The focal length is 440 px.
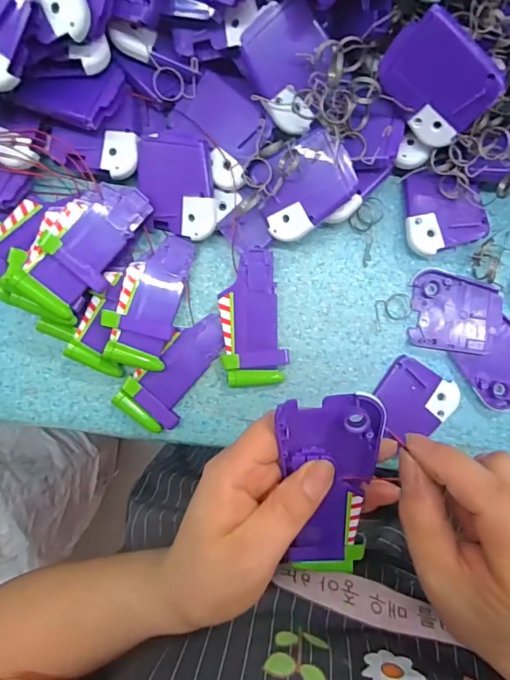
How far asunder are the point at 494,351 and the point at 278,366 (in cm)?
15.1

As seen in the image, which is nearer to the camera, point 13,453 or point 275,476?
point 275,476

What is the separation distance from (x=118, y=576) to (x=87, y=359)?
0.132 meters

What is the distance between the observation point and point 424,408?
0.978 feet

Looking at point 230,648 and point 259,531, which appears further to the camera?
point 230,648

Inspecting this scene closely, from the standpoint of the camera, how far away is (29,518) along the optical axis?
662 mm

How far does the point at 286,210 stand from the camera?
0.277m

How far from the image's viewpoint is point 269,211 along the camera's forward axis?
0.281 meters

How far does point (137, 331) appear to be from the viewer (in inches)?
11.75

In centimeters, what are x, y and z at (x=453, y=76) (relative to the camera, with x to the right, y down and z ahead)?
(10.9, -14.5, 23.2)

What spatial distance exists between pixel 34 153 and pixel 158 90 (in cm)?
8.6

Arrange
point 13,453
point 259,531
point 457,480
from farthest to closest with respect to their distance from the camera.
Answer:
1. point 13,453
2. point 259,531
3. point 457,480

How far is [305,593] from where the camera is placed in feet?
0.981

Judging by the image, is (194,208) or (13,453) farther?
(13,453)

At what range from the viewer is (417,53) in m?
0.231

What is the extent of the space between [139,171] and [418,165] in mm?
180

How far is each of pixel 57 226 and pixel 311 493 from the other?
0.211 m

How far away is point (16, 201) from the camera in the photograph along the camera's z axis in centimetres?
29.9

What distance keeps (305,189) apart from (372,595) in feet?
0.917

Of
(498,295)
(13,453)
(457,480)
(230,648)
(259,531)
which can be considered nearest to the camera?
(457,480)

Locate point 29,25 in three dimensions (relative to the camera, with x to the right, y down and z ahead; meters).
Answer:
(-0.113, -0.159, 0.234)

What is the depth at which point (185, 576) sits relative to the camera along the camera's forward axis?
0.726 feet

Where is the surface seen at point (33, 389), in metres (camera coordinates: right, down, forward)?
(-0.151, 0.033, 0.320)
